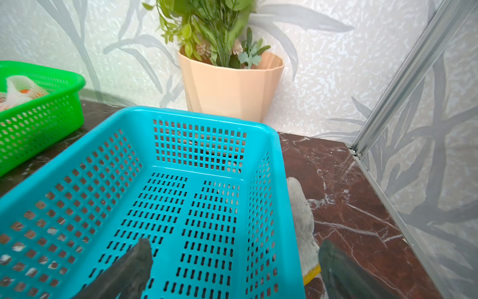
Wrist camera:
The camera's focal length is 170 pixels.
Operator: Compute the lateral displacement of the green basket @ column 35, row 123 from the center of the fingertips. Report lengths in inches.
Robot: 13.7in left.
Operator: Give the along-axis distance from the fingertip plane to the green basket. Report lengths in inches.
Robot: ~8.5in.
